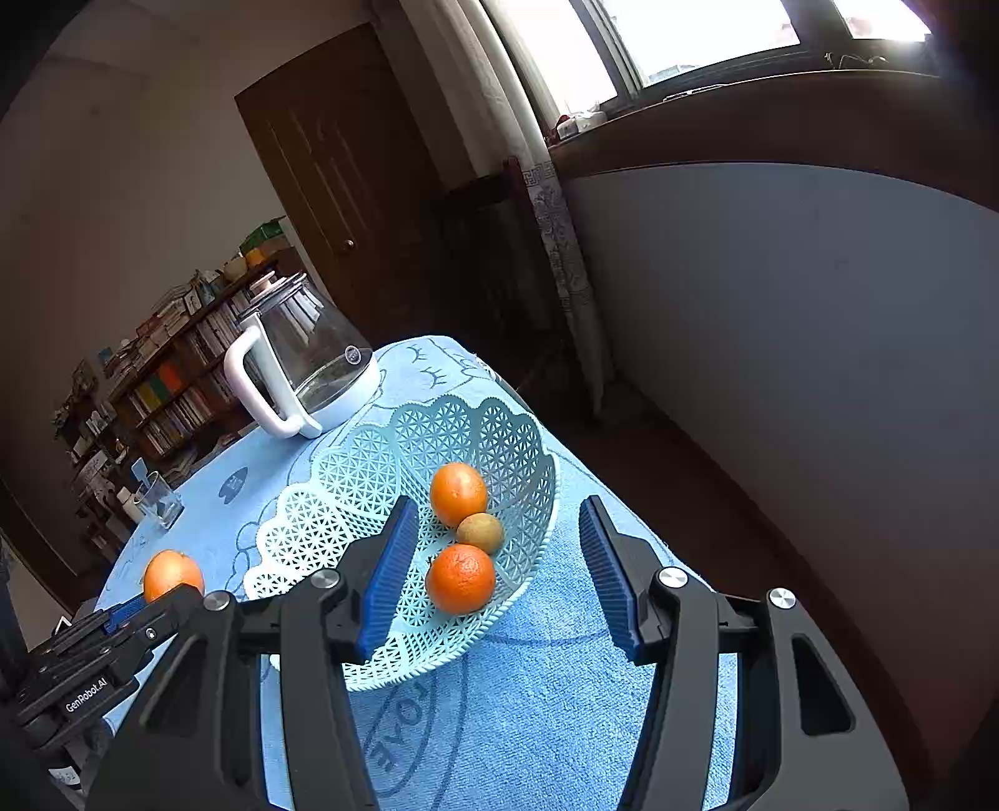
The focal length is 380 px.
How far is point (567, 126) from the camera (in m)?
0.76
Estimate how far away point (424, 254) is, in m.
1.85
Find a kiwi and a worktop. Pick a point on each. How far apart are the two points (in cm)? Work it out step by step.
Kiwi: pixel (479, 532), depth ~ 20.9 cm
Worktop: pixel (550, 718), depth ~ 12.5 cm
Gap across the image ~ 7.2 cm
Depth gap = 20.9 - 12.5 = 8.4 cm
Total distance = sqrt(gap across the image**2 + depth gap**2) = sqrt(7.2**2 + 8.4**2) = 11.1 cm
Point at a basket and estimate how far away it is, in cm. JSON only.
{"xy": [350, 500], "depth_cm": 28.3}
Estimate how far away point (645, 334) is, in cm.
96.2
